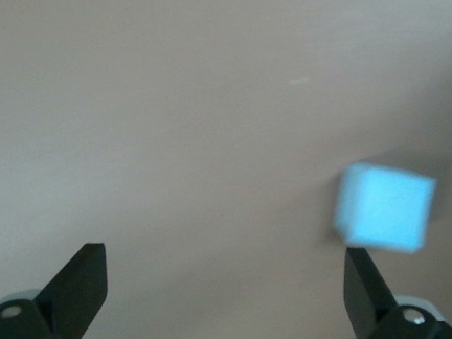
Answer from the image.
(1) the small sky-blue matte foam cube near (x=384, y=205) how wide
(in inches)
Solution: 3.2in.
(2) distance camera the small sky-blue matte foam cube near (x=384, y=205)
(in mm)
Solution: 348mm.
